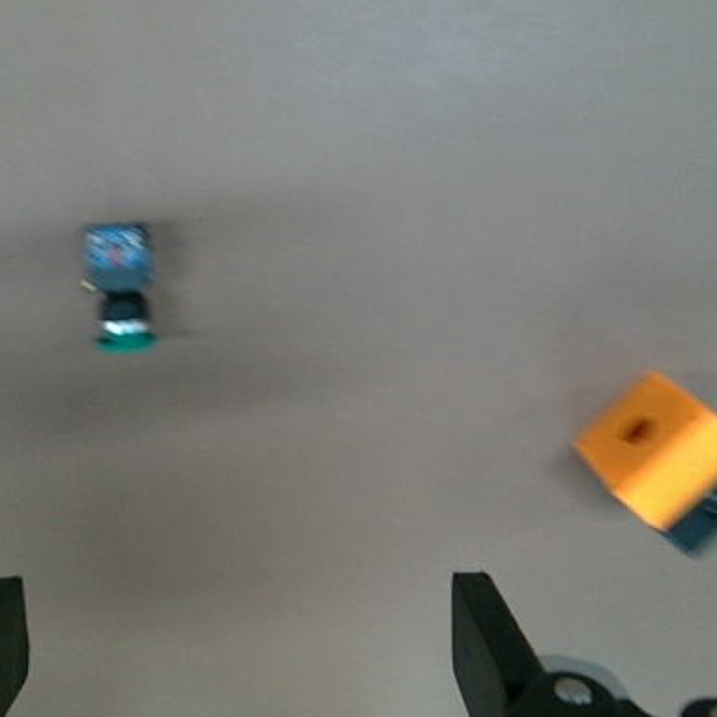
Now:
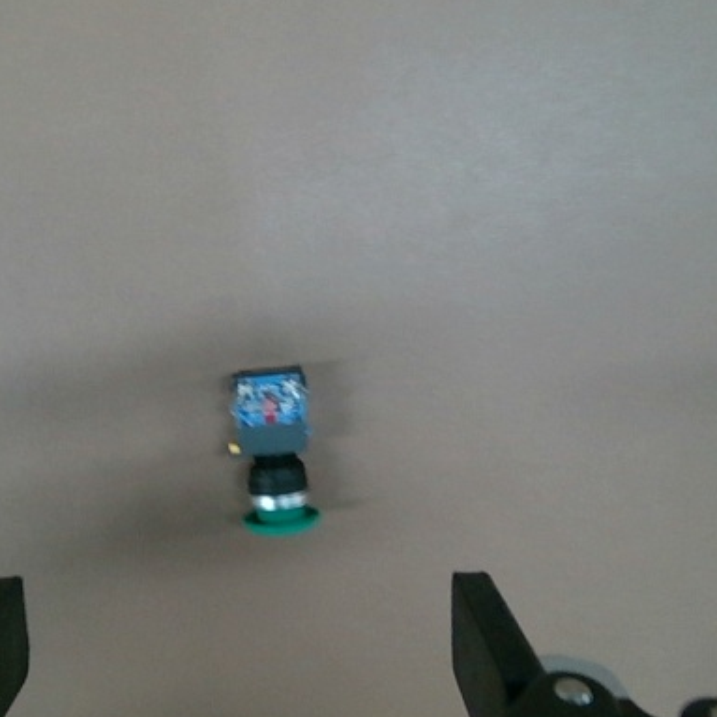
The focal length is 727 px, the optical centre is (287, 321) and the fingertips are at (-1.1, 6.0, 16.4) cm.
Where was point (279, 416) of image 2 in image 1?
[125, 262]
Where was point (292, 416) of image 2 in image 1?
[136, 262]
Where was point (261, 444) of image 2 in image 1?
[110, 283]
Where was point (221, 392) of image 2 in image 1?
[82, 241]
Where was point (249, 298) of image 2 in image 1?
[105, 166]
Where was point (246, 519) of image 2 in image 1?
[98, 340]
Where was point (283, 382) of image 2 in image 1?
[127, 236]
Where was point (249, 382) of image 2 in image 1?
[99, 234]
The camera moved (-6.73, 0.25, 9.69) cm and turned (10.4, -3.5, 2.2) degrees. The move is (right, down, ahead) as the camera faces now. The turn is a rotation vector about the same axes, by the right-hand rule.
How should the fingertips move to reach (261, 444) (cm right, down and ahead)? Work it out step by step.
Match in image 1: (110, 283)
Lens distortion: small
With the camera's turn undone = (110, 283) rotated by (-10.4, 3.5, -2.2) degrees = (157, 421)
Disparity in x = 157 − 261 = -104 px
Pixels from centre = 157 − 287 = -130 px
Depth = (focal length × move right − pixels from centre × move ahead) / disparity = (727 × (-6.73) − (-130) × 9.69) / (-104) = (-4892.71 − (-1259.7)) / (-104) = -3633.01 / (-104) = 34.9 cm
Right of the camera = (x − centre x) × depth / focal length = (261 − 287) × 34.9 / 727 = -1.2 cm
Down from the camera = (y − centre y) × depth / focal length = (444 − 321) × 34.9 / 727 = 5.9 cm
Offset = (right, down, depth) − fingertips = (-1.2, 5.9, 34.9) − (-1.1, 6.0, 16.4) = (-0.1, -0.1, 18.5) cm
Is that point where the fingertips would close? no
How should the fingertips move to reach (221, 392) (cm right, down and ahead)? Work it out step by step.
Match in image 1: (82, 241)
Lens distortion: small
With the camera's turn undone = (82, 241) rotated by (-10.4, 3.5, -2.2) degrees = (129, 381)
Disparity in x = 129 − 221 = -92 px
Pixels from centre = 129 − 287 = -158 px
Depth = (focal length × move right − pixels from centre × move ahead) / disparity = (727 × (-6.73) − (-158) × 9.69) / (-92) = (-4892.71 − (-1531.02)) / (-92) = -3361.69 / (-92) = 36.5 cm
Right of the camera = (x − centre x) × depth / focal length = (221 − 287) × 36.5 / 727 = -3.3 cm
Down from the camera = (y − centre y) × depth / focal length = (392 − 321) × 36.5 / 727 = 3.6 cm
Offset = (right, down, depth) − fingertips = (-3.3, 3.6, 36.5) − (-1.1, 6.0, 16.4) = (-2.2, -2.4, 20.1) cm
Is that point where the fingertips would close? no
